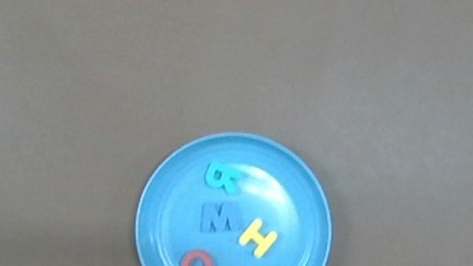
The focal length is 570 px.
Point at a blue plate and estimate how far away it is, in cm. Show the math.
Pixel: (232, 212)
Endpoints: (136, 230), (330, 230)
Size in the image = 330 - 136 = 194 px
Real size ≈ 19.6 cm
Distance from the camera = focal length × real size / size in the image = 570 × 19.6 / 194 = 57.6 cm
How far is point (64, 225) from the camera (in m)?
0.60
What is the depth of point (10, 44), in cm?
59.3
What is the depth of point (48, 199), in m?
0.60
